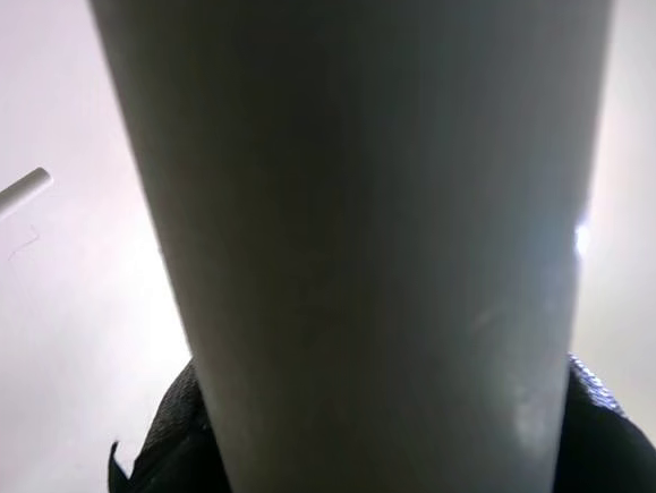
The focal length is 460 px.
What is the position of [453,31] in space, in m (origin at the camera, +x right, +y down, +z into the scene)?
(0.013, -0.023, 0.048)

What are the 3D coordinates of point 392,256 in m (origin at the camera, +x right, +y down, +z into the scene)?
(0.007, 0.001, 0.054)

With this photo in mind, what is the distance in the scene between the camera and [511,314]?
5.9 centimetres

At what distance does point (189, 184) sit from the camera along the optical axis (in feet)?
0.182

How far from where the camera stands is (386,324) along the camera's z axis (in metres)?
0.055

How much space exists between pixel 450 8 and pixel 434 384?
0.141ft

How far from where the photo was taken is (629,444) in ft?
0.198

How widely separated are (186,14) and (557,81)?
4.3 cm

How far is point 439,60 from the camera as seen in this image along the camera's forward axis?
49 mm

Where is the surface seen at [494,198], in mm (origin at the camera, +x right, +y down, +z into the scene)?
(20, -6, 54)

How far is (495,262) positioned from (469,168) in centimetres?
1.2

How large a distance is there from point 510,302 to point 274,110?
3.7cm

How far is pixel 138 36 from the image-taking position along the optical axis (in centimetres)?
5.1

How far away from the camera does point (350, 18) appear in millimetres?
47

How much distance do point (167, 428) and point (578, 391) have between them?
0.194 feet

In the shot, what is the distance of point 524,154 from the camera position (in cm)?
5.4

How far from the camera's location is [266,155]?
0.166 feet
